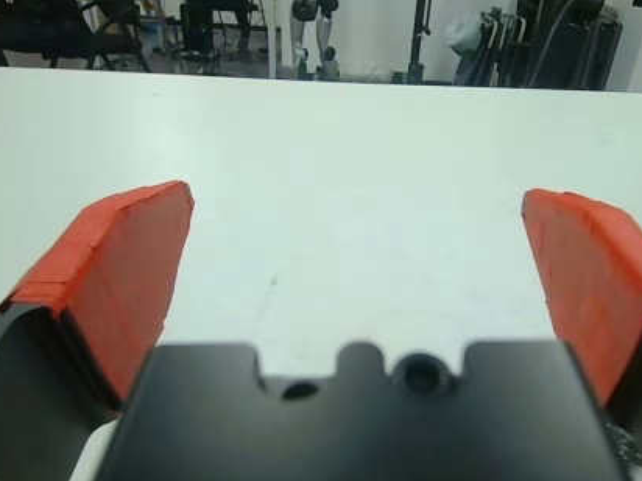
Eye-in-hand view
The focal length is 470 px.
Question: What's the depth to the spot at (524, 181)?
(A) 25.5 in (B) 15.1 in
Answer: B

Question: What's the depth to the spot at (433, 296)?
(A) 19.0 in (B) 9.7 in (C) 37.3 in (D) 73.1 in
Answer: B

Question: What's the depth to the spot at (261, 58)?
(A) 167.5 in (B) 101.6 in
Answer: A

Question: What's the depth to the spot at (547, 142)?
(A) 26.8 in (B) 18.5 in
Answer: B

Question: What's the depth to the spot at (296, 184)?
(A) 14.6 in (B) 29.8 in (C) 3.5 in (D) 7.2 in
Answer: A

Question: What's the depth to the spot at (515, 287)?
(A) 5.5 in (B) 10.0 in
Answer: B

